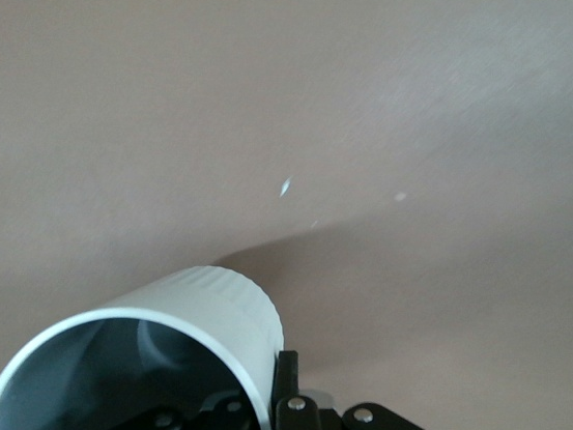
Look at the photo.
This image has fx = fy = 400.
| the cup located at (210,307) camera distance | 13.6 centimetres. |
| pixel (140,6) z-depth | 22.5 centimetres. |
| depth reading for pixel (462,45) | 21.4 centimetres. |
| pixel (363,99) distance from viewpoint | 22.1 centimetres. |
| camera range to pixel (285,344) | 23.7 centimetres. |
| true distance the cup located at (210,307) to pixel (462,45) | 18.9 centimetres. |
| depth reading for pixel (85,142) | 23.5 centimetres. |
